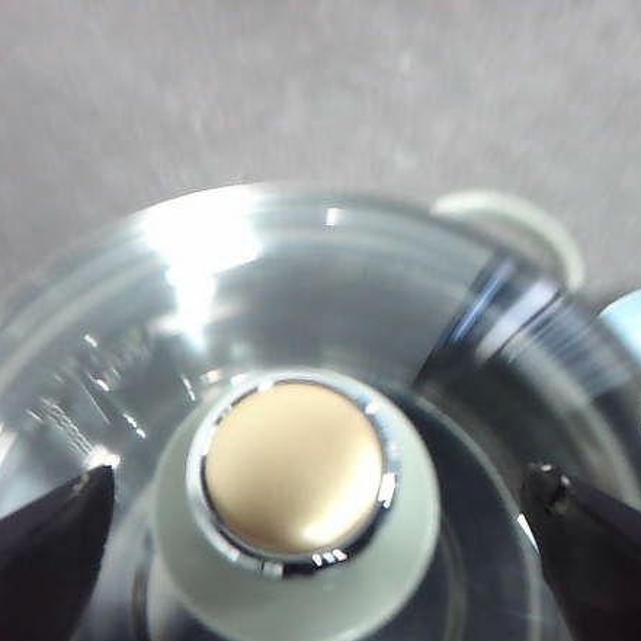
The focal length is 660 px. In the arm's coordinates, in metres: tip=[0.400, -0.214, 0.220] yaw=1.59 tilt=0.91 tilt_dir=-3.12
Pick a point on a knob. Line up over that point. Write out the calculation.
Knob: pixel (297, 509)
Going straight down, the gripper lands at: (322, 494)
Gap right in the picture ≈ -0.005 m
Gap up in the picture ≈ -0.003 m
Picture right, in the arm's axes = (cos(yaw), sin(yaw)) = (cos(1.59), sin(1.59)) = (-0.019, 1.000)
Picture up, in the arm's axes = (-sin(yaw), cos(yaw)) = (-1.000, -0.019)
Move = gap right × picture right + gap up × picture up = -0.005 × (-0.019, 1.000) + (-0.003) × (-1.000, -0.019) = (0.003, -0.005) m
New position = tip + move = (0.400, -0.214) + (0.003, -0.005) = (0.403, -0.219) m
Length of the move = √(0.003² + (-0.005)²) = 0.006 m
Lined up to begin with (within 0.02 m)? 0.006 < 0.02, so yes
